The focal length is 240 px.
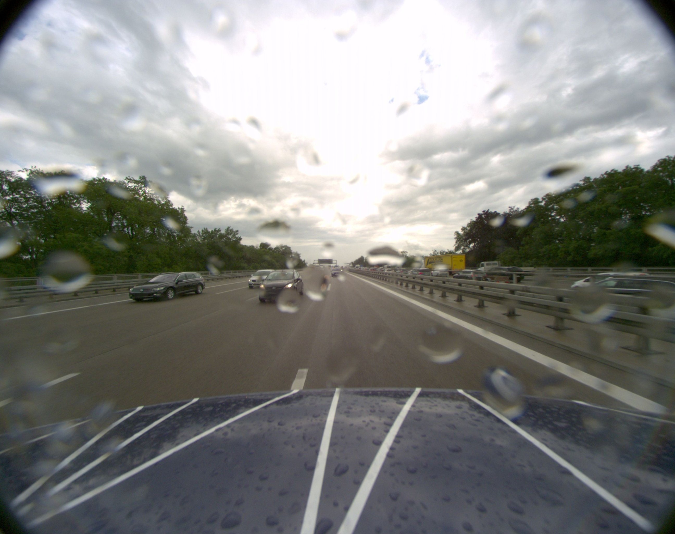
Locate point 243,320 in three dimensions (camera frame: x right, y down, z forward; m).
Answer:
(-3.04, 1.63, 7.60)

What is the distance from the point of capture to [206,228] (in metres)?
48.0

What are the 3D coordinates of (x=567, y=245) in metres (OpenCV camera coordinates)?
(35.49, -3.77, 36.72)

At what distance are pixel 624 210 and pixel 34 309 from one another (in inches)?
2435

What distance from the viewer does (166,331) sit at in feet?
21.8

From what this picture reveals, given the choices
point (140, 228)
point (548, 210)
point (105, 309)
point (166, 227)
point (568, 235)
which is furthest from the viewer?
point (548, 210)

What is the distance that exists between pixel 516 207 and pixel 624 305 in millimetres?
76449

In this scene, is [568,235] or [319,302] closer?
[319,302]

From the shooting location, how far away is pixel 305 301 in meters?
11.4

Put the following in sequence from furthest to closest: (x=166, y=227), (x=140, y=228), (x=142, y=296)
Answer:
(x=166, y=227) > (x=140, y=228) > (x=142, y=296)

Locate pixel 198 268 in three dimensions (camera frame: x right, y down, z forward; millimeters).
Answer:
(-29060, -312, 49128)

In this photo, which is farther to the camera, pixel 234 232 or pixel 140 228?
pixel 234 232

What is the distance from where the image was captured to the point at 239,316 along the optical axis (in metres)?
8.47

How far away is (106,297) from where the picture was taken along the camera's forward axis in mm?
16080

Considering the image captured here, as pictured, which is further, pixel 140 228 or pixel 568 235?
pixel 568 235

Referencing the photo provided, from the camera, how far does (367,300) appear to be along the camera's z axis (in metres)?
11.0

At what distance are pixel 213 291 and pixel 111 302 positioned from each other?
605 centimetres

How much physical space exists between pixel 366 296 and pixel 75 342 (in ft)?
34.3

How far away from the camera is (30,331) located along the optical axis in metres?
7.02

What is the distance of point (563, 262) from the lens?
132 ft

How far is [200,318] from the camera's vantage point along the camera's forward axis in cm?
821

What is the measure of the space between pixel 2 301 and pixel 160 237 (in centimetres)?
2531

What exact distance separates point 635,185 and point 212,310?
54.8 metres
